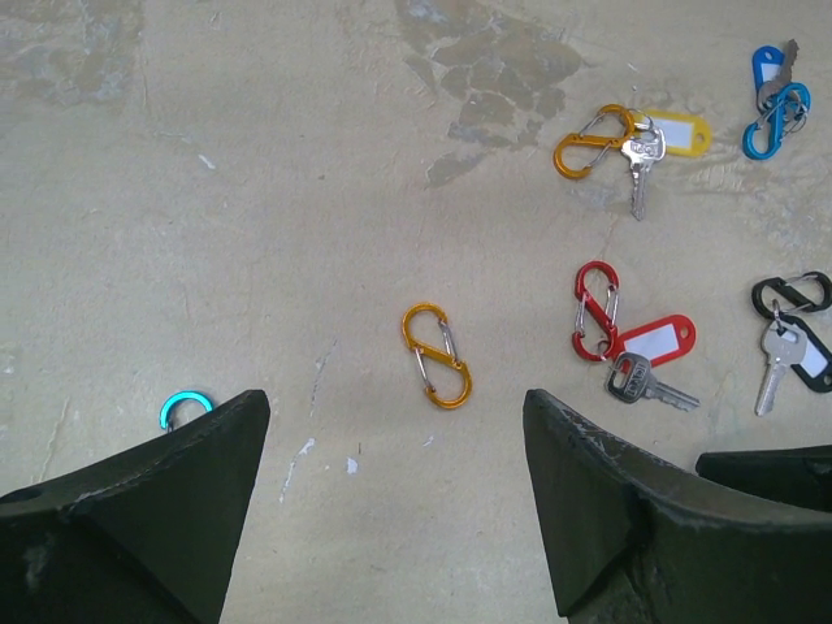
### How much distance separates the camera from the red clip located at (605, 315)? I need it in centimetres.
25.5 centimetres.

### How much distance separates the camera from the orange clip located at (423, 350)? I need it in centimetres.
23.8 centimetres.

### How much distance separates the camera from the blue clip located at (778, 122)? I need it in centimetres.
28.4 centimetres.

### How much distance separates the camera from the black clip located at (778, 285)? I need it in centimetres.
27.5 centimetres.

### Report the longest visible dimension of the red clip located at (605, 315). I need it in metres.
0.051 metres.

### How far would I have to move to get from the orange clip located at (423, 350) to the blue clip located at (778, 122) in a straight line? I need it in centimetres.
24.3 centimetres.

